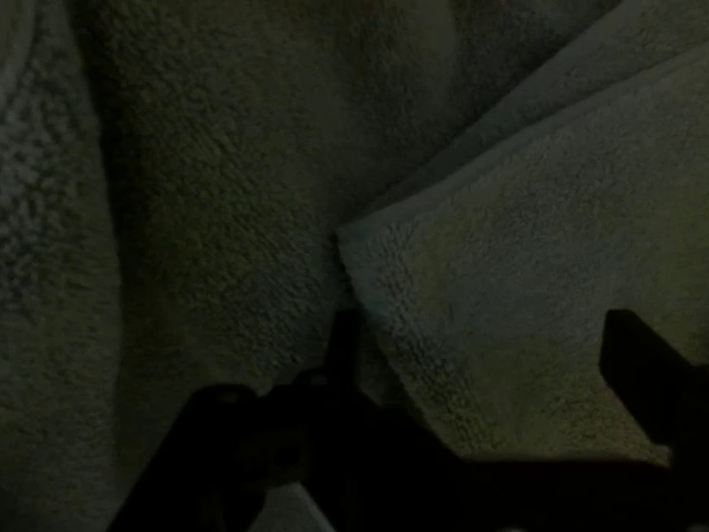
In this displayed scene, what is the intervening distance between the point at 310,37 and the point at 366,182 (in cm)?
4.6

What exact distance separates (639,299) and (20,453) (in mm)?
192

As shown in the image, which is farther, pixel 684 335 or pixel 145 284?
pixel 684 335

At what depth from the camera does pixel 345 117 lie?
0.555 feet

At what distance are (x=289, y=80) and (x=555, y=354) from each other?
0.127 m

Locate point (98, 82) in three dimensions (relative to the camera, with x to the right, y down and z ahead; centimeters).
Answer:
(-6.1, -4.4, 13.4)

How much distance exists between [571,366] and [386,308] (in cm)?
7.3

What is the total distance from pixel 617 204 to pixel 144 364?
0.164m

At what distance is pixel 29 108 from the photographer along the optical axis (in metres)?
0.103

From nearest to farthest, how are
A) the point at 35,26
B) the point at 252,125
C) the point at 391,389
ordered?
the point at 35,26 < the point at 252,125 < the point at 391,389

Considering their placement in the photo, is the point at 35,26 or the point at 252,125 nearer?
the point at 35,26

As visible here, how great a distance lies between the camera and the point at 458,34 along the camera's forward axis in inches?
7.01

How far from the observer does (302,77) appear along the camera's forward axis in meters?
0.159

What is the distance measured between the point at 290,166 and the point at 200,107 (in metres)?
0.030

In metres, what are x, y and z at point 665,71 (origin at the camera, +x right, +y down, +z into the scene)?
(0.108, -0.068, 0.183)

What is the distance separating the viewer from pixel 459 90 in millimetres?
184

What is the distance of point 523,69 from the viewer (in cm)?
18.8

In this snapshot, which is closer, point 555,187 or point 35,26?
point 35,26

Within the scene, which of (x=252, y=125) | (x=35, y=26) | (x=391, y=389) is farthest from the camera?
(x=391, y=389)

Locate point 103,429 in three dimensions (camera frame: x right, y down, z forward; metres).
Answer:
(-0.064, 0.042, 0.142)

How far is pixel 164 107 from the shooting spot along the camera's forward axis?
0.463 feet

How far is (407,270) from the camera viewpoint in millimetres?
163

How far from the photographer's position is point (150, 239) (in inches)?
5.98
